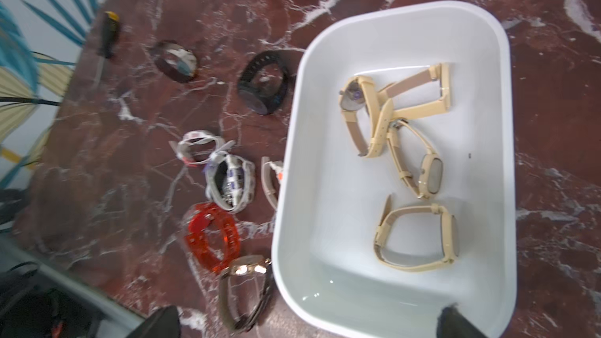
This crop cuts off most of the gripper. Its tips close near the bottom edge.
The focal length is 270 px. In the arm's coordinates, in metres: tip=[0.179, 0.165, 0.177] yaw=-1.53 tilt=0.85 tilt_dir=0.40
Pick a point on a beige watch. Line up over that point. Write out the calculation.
Beige watch: at (437, 209)
Spot straight below the gripper: (371, 287)
Error right in the picture ≈ 0.060 m
Error up in the picture ≈ 0.060 m
Picture right, in the arm's axes = (cos(yaw), sin(yaw)) = (cos(-1.53), sin(-1.53)) = (0.041, -0.999)
Picture up, in the arm's axes = (-sin(yaw), cos(yaw)) = (0.999, 0.041)
Move = error right × picture right + error up × picture up = 0.060 × (0.041, -0.999) + 0.060 × (0.999, 0.041) = (0.062, -0.057) m
New position = tip + move = (0.179, 0.165) + (0.062, -0.057) = (0.241, 0.108) m
Distance to move = √(0.062² + (-0.057)²) = 0.084 m
Lined up to begin with (within 0.02 m)? 0.084 ≥ 0.02, so no
